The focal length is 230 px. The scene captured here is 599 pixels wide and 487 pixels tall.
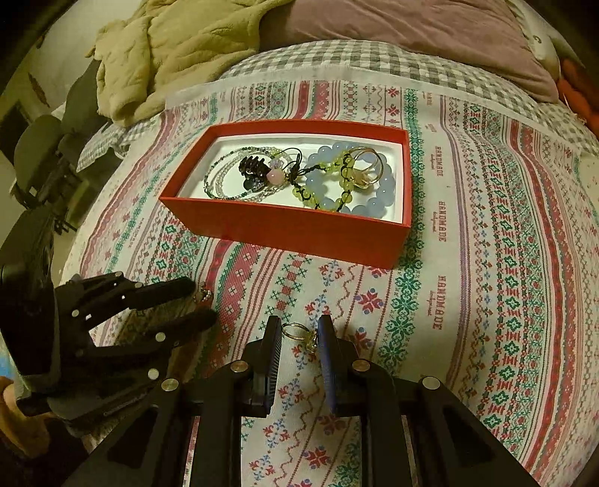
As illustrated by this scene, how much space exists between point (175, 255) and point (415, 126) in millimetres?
297

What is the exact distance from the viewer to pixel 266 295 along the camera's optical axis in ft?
0.530

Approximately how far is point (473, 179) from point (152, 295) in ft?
0.982

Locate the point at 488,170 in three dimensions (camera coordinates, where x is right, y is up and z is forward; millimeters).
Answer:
(195, 96, 165)

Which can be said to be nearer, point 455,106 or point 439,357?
point 439,357

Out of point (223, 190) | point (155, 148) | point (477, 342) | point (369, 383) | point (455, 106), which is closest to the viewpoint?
point (369, 383)

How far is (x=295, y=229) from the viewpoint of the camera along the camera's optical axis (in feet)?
0.473

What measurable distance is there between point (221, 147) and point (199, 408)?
0.209 metres

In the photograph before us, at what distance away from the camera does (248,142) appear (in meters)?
0.184

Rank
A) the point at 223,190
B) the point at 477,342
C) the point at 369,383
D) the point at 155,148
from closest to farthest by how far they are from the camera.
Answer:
the point at 369,383
the point at 477,342
the point at 223,190
the point at 155,148

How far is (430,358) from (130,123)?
788 mm

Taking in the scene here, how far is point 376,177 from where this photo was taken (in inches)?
5.67

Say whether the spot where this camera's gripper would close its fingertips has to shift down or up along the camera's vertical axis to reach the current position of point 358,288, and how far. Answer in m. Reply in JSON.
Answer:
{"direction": "up", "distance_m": 0.020}

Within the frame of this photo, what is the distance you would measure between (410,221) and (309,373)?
0.360 ft

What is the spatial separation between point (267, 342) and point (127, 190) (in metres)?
0.378

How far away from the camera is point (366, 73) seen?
23.0 cm

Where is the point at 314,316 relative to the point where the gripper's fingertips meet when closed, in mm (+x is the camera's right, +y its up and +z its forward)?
(8, 2, 22)

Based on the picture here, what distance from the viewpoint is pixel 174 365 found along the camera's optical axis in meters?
0.154

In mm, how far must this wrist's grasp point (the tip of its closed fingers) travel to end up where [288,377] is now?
40

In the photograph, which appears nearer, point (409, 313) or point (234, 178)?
point (409, 313)

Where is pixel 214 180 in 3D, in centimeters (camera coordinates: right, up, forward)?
(-7.2, 7.0, 17.6)

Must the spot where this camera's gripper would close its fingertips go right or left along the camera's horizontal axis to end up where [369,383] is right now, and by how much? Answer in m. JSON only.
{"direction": "right", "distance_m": 0.023}

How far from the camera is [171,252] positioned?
0.637 ft

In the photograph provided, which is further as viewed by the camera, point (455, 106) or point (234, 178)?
point (455, 106)

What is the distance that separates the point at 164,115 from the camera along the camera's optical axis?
1.124 ft

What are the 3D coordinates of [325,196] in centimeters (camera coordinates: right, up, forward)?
(1.6, 4.4, 14.6)

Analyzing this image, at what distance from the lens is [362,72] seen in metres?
0.231
